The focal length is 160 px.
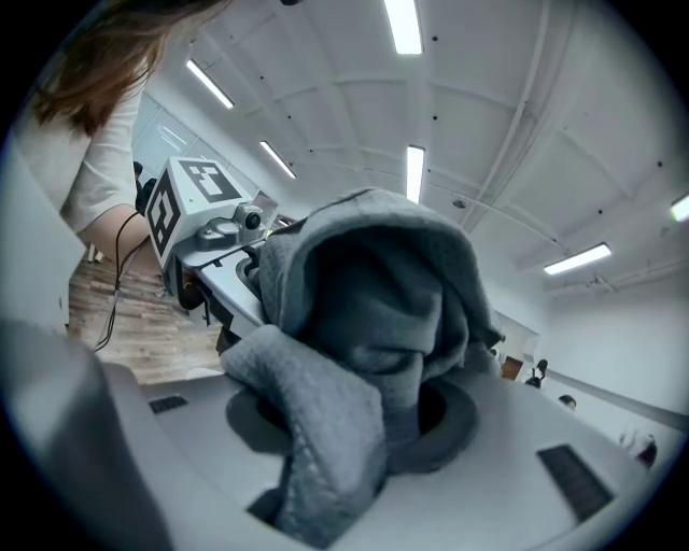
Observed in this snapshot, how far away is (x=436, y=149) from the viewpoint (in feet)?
6.593

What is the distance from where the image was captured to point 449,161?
2.086 m

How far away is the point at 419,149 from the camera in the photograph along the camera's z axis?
144.4 cm

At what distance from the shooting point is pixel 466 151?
68.05 inches

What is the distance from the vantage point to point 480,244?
3182 millimetres

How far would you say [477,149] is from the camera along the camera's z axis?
1588 millimetres
